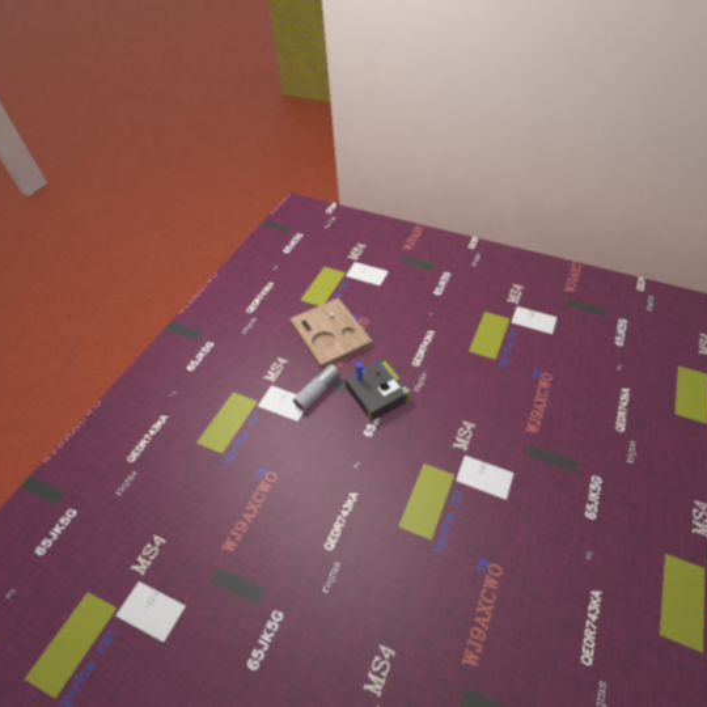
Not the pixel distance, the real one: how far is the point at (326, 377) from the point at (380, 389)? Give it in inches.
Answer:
2.8
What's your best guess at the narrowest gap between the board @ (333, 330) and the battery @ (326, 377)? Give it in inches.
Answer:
0.3
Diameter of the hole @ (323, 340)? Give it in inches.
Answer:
1.3
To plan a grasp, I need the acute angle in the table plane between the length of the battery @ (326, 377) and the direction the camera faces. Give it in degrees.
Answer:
44
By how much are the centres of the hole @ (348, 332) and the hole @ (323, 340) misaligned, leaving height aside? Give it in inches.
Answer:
1.5
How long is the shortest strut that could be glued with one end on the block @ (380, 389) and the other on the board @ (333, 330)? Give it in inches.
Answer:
1.6
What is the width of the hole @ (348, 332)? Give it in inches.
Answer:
0.8
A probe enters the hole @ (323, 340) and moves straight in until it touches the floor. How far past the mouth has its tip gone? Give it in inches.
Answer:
0.3
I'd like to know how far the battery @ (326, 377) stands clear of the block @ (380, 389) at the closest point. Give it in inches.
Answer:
0.6
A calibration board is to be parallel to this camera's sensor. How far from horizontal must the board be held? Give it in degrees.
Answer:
39
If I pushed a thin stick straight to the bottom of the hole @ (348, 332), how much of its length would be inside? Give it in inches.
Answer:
0.3
